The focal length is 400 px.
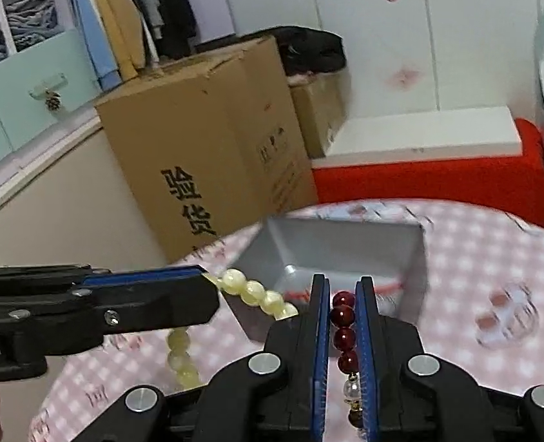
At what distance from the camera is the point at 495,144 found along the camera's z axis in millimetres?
1038

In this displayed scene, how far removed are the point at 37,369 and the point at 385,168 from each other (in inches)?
46.73

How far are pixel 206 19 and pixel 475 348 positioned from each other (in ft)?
4.849

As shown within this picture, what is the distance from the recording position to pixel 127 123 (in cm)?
98.5

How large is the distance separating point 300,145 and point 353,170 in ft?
0.627

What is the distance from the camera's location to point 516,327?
0.255 m

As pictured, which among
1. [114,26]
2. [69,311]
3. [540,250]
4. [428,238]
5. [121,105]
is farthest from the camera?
[114,26]

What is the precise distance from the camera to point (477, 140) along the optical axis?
42.85 inches

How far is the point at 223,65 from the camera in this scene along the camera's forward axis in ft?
2.738

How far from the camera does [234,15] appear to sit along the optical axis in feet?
4.634

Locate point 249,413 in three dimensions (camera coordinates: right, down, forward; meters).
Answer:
(-0.005, 0.036, 0.069)

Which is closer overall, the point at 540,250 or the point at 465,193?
the point at 540,250

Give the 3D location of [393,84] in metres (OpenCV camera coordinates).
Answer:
(0.440, -0.506, 1.359)

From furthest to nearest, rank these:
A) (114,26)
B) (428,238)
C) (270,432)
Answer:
(114,26) > (428,238) > (270,432)

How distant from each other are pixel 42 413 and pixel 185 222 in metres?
0.838

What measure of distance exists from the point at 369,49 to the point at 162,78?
2.556 ft

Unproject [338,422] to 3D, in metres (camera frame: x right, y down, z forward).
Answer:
(0.041, 0.142, 0.251)

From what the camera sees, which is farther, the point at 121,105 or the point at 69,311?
the point at 121,105

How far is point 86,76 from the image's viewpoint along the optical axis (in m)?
1.089

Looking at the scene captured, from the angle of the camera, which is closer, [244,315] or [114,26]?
[244,315]

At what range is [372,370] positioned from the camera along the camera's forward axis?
0.079m

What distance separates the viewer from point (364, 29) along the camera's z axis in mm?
1274
